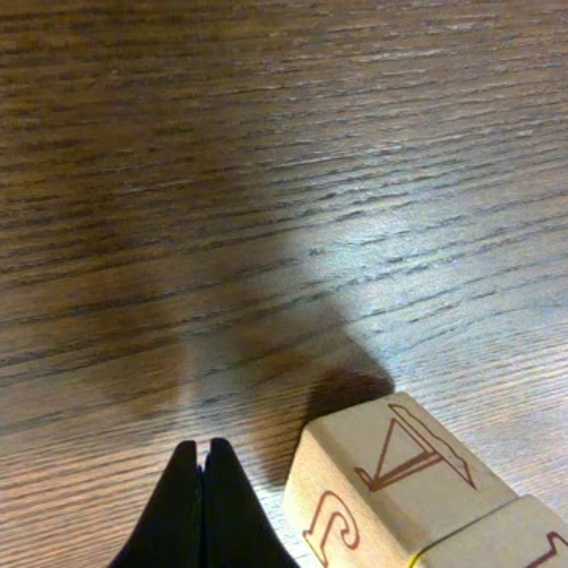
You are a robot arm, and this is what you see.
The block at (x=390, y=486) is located 4 cm from the end effector's fingertips.
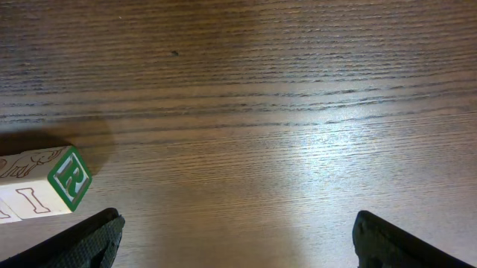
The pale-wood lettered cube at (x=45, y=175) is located 11 cm from the end effector's fingertips.
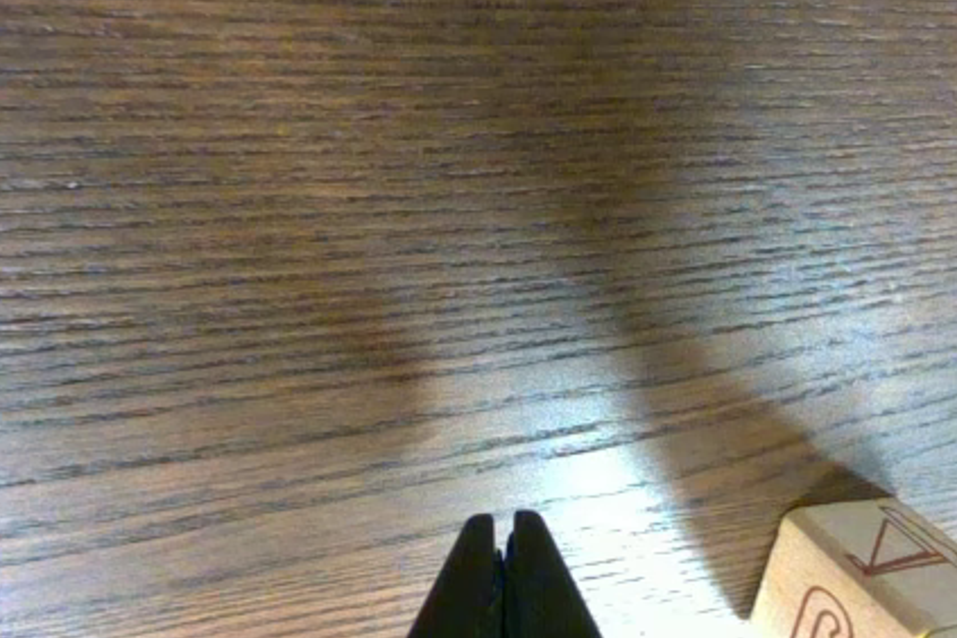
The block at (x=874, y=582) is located 7 cm from the end effector's fingertips.
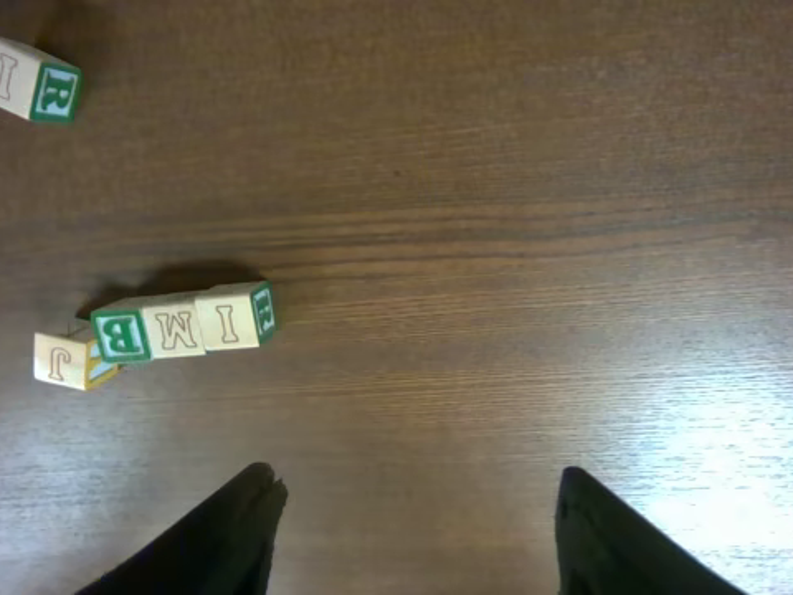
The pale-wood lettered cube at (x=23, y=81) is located 29 cm from the end effector's fingertips.
